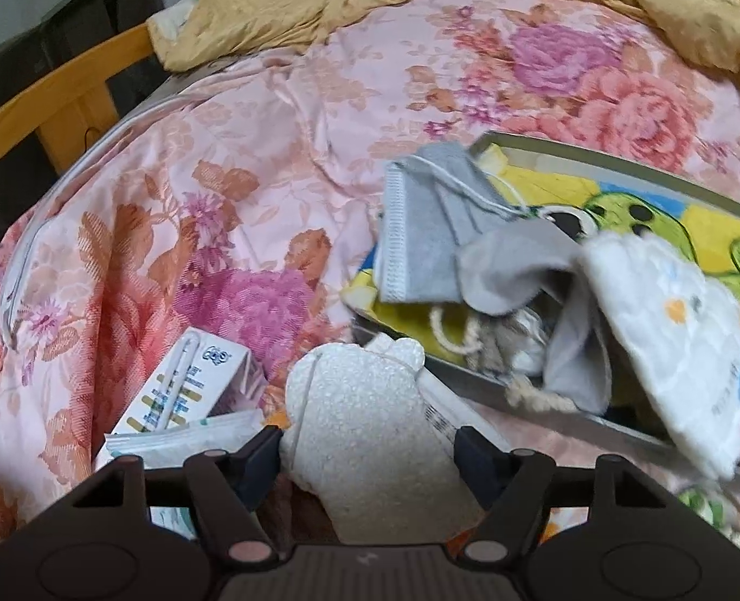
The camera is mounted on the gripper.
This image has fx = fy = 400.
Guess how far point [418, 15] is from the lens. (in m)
0.431
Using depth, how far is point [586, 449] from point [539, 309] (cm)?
7.2
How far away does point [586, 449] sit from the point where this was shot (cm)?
15.7
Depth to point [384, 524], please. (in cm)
12.1
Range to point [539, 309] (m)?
0.185
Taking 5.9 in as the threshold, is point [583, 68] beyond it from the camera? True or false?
true
